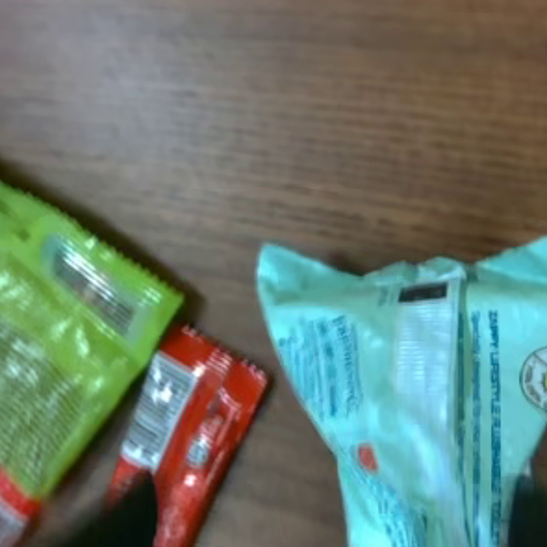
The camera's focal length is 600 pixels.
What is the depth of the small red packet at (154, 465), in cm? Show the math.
Actual span ≈ 3.0 cm
Edges: (121, 450), (212, 493)
Span in pixels = sqrt((212 - 121)^2 + (493 - 450)^2) = 101 px
Depth = focal length * actual span / span in pixels = 600 * 3.0 / 101 = 17.8 cm
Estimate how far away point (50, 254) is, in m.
0.180
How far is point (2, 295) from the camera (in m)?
0.189
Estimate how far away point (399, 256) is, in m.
0.163
